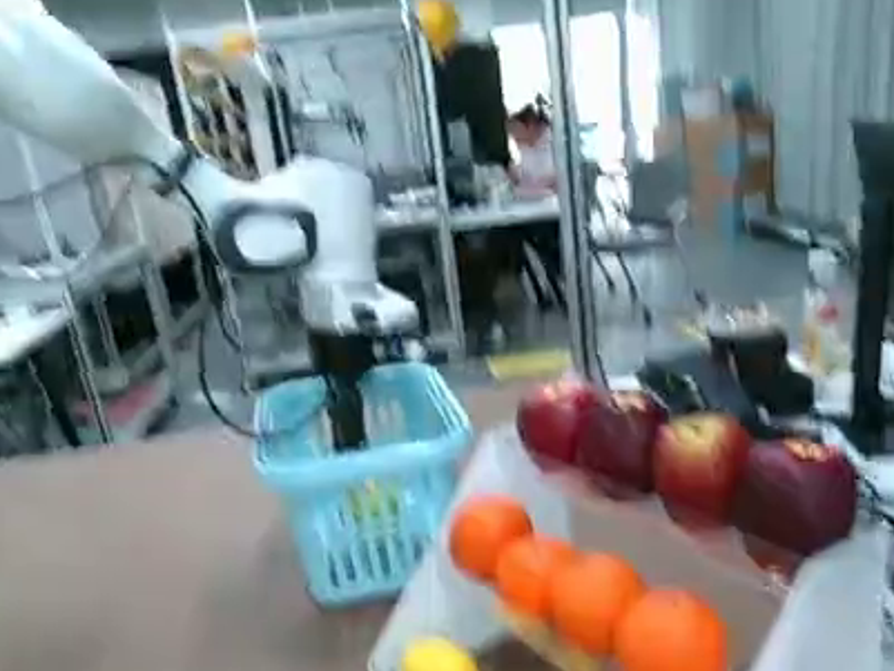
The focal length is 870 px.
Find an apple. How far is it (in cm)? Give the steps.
Pixel: (701, 449)
Endpoints: (703, 413), (703, 524)
Apparent size = 524 - 413 = 111 px
Real size ≈ 7.9 cm
Depth = focal length · real size / apparent size = 870 · 7.9 / 111 = 61.9 cm
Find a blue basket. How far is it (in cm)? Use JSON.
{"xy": [362, 509], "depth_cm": 87.6}
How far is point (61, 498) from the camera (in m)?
1.340
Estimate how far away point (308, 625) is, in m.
0.913
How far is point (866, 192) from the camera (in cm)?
120.8
